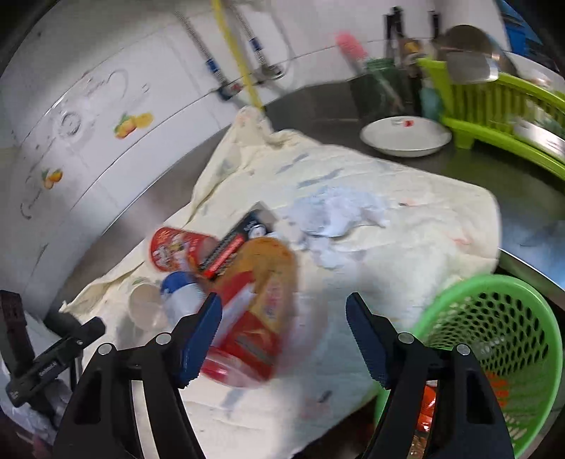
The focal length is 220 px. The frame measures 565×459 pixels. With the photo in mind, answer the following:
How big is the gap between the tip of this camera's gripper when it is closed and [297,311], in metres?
0.10

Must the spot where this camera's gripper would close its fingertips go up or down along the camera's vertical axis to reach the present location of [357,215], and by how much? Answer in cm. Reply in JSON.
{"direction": "up", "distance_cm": 6.4}

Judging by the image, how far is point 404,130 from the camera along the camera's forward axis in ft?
1.25

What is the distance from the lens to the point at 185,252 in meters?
0.28

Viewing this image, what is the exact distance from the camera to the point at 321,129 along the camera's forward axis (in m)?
0.56

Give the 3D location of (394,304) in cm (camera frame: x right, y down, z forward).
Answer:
(10.9, 6.2, 18.4)

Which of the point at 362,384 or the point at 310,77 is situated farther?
the point at 310,77

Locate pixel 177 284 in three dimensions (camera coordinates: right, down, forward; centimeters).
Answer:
(-12.2, 5.2, 23.0)

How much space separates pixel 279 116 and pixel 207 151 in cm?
24.1

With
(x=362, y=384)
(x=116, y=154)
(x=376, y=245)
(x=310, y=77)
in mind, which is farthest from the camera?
(x=310, y=77)

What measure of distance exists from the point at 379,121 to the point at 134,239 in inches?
25.52

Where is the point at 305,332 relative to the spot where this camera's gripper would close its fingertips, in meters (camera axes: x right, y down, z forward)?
(0.022, 0.056, 0.074)

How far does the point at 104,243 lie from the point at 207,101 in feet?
1.44

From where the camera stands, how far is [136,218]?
0.44 meters

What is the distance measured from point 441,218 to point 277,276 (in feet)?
0.68

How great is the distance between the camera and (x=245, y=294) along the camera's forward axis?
15.5 cm

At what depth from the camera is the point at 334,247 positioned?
258 millimetres

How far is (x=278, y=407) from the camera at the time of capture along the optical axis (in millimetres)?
158

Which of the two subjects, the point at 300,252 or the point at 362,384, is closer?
the point at 362,384

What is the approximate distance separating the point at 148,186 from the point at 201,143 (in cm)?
17.2

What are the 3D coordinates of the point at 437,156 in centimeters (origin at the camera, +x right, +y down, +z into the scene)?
(28.7, -15.4, 30.2)

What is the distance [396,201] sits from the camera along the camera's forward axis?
26.4 cm

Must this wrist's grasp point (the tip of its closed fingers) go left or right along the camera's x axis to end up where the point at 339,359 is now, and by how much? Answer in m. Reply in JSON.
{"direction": "right", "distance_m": 0.052}

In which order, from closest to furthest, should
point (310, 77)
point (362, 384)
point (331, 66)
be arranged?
1. point (362, 384)
2. point (331, 66)
3. point (310, 77)

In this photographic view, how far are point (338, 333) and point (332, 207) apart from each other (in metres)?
0.13

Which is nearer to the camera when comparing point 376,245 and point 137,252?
point 376,245

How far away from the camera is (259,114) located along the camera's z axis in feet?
1.43
